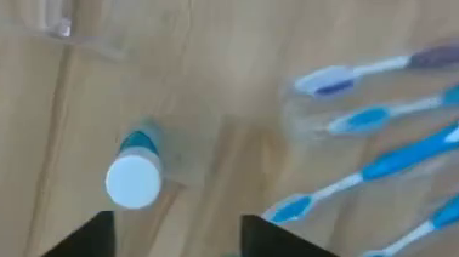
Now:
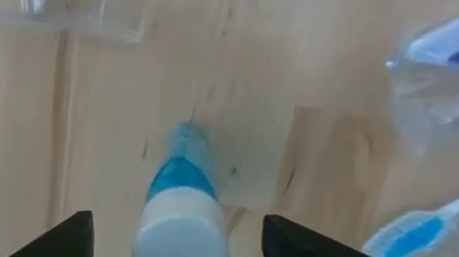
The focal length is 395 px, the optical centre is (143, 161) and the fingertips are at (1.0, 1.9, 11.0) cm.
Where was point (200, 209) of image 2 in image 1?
[149, 159]
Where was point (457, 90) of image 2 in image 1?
[323, 114]
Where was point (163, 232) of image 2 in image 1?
[126, 169]
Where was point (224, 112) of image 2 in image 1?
[175, 115]
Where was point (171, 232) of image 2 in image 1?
[131, 169]
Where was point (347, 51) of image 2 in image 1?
[258, 82]
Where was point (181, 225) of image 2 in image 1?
[137, 166]
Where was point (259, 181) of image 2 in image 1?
[195, 165]
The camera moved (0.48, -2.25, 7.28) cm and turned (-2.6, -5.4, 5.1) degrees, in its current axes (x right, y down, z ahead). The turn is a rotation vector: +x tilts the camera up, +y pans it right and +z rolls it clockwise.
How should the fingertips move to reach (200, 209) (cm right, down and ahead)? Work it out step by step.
In image 1: (149, 159)
Lens distortion: small
Corrected for the turn = (149, 159) rotated by (2.6, 5.4, -5.1) degrees = (185, 139)
Shift in y = 139 - 209 = -70 px
Pixels from centre = 139 - 161 = -22 px
Depth = (focal length * move down - pixels from centre * move ahead) / shift = (395 * (-2.25) - (-22) * 7.28) / (-70) = (-888.75 - (-160.16)) / (-70) = -728.59 / (-70) = 10.4 cm
Right of the camera = (x - centre x) * depth / focal length = (200 - 143) * 10.4 / 395 = 1.5 cm
Down from the camera = (y - centre y) * depth / focal length = (209 - 161) * 10.4 / 395 = 1.3 cm
Offset = (right, down, depth) - fingertips = (1.5, 1.3, 10.4) - (1.0, 1.9, 11.0) = (0.5, -0.6, -0.6) cm
Would closing now pinch that exact spot? yes
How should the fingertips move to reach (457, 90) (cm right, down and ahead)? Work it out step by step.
In image 1: (323, 114)
Lens distortion: small
Corrected for the turn = (323, 114) rotated by (2.6, 5.4, -5.1) degrees = (366, 74)
Shift in x = 366 - 457 = -91 px
Pixels from centre = 366 - 143 = 223 px
Depth = (focal length * move right - pixels from centre * move ahead) / shift = (395 * 0.48 - 223 * 7.28) / (-91) = (189.6 - 1623.44) / (-91) = -1433.84 / (-91) = 15.8 cm
Right of the camera: about 12.8 cm
Down from the camera: about -2.9 cm
Offset = (right, down, depth) - fingertips = (12.8, -2.9, 15.8) - (1.0, 1.9, 11.0) = (11.8, -4.8, 4.8) cm
Would closing now pinch that exact spot? no
